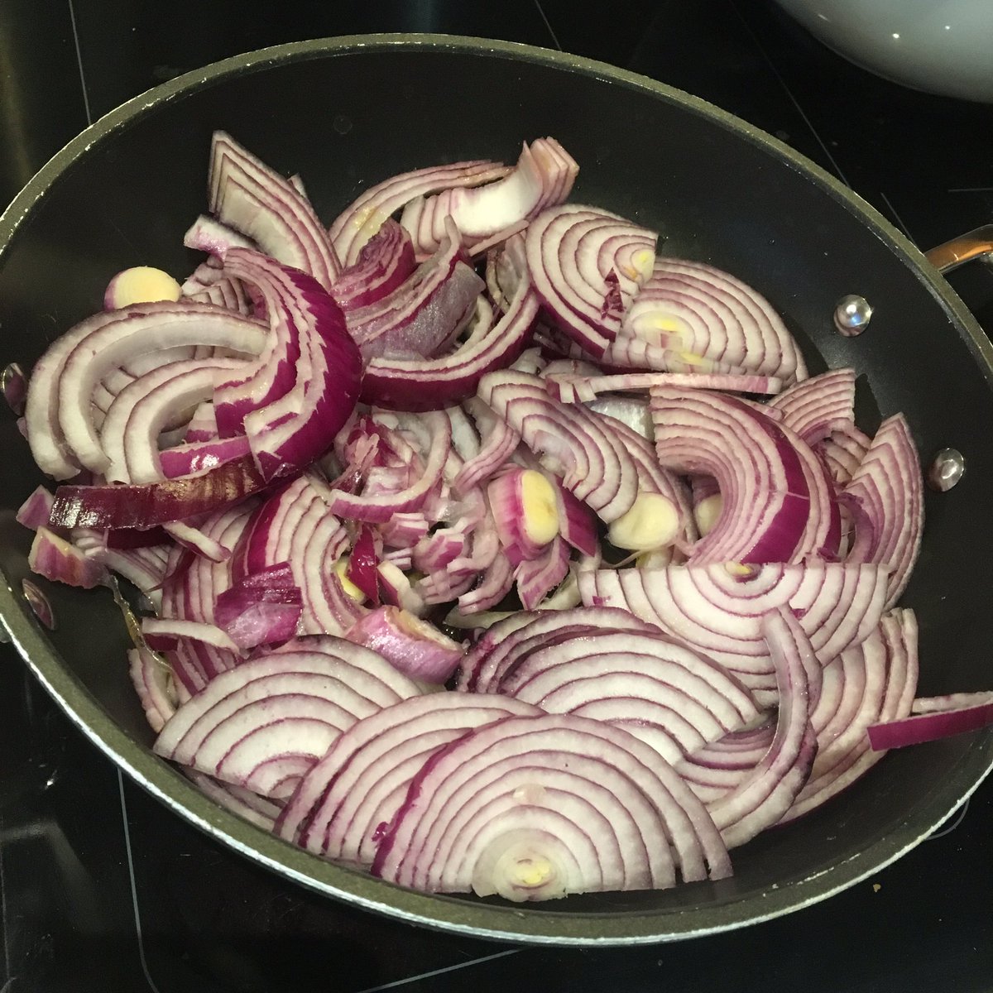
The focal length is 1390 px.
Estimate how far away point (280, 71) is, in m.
0.400
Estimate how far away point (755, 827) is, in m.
0.335
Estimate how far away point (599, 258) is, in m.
0.415
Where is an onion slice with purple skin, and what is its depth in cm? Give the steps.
Location: (548, 816)
Endpoints: (396, 816), (706, 813)
Span in the image = √((706 - 396)² + (816 - 813)²) = 310 px
Actual span ≈ 7.1 cm
Distance = focal length · actual span / span in the image = 1390 · 7.1 / 310 = 31.8 cm
